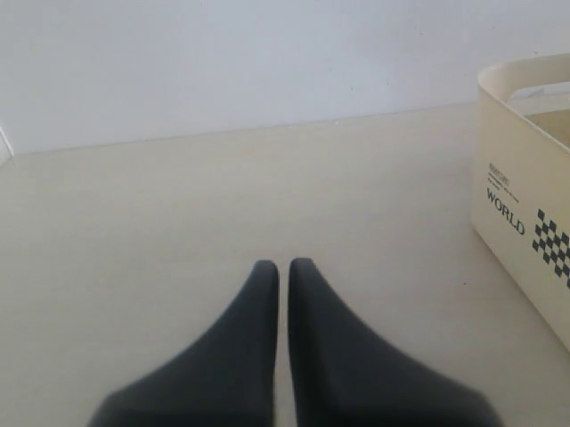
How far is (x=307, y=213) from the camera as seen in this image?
0.479 metres

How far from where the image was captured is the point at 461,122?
0.627 m

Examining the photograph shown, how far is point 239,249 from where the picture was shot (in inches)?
17.40

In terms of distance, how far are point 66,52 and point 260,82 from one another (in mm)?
277

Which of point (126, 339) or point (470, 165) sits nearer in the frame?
point (126, 339)

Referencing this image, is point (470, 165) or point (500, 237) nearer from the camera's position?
point (500, 237)

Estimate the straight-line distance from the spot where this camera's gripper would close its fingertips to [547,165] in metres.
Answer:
0.235

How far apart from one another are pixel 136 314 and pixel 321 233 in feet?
0.620

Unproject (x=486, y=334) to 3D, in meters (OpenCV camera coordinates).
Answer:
(0.149, 0.103, 0.324)

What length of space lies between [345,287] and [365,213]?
4.43 inches

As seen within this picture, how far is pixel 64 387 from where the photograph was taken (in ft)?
1.096

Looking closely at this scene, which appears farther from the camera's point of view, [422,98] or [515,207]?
[422,98]

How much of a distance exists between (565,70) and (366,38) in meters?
0.294

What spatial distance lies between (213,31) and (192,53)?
0.045 m

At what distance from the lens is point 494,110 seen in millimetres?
333

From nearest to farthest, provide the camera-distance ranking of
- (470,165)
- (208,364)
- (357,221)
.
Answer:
1. (208,364)
2. (357,221)
3. (470,165)

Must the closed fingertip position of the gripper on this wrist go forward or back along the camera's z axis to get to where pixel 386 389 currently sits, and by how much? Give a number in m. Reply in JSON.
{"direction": "back", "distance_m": 0.059}

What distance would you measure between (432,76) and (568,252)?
0.432 meters

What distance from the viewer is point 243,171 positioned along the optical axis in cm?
58.2

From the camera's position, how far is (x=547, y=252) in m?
0.299

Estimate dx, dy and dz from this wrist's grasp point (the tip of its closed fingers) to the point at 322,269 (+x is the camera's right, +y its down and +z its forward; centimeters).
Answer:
(3.4, 3.6, 27.6)

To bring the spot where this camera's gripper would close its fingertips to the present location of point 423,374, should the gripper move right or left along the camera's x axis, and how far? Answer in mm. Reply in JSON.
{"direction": "right", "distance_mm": 19}

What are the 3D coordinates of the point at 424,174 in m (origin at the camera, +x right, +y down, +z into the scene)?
(0.167, -0.022, 0.520)

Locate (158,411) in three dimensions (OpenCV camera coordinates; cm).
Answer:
(-1.5, 2.6, 5.3)

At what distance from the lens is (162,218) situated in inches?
20.01

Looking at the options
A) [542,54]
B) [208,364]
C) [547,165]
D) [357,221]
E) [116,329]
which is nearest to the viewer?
[208,364]

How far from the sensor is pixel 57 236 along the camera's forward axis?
0.505 meters
